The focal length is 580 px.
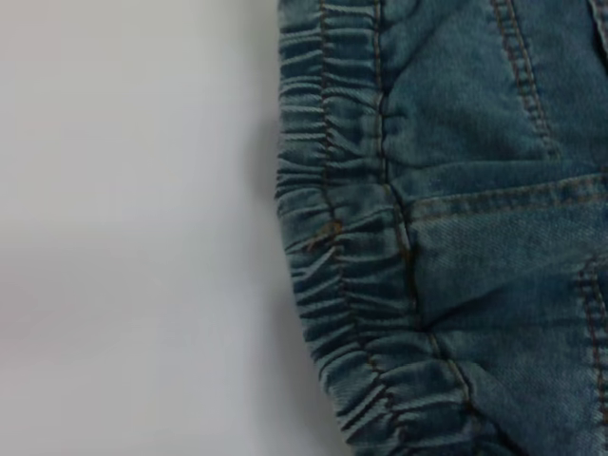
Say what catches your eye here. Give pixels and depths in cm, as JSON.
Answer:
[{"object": "blue faded-wash denim shorts", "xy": [474, 191], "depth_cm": 22.1}, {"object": "plain white counter", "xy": [133, 228], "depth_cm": 24.5}]

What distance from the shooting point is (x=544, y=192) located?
0.712 ft

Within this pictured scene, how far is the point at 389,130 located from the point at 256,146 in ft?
0.190

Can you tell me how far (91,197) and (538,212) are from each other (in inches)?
7.10

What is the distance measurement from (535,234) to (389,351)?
69 millimetres

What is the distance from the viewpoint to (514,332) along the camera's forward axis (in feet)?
0.710

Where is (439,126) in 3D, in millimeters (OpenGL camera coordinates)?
(60, 44, -243)

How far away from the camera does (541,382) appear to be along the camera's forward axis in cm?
20.9

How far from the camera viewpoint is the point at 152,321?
0.233 metres

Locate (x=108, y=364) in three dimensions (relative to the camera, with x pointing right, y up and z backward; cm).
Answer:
(-7.4, -5.2, -22.9)

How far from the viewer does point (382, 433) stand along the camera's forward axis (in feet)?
0.675

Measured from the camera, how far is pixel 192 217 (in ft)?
0.804

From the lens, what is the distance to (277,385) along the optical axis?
224mm

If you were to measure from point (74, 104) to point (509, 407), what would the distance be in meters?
0.219

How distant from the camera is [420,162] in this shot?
0.237m
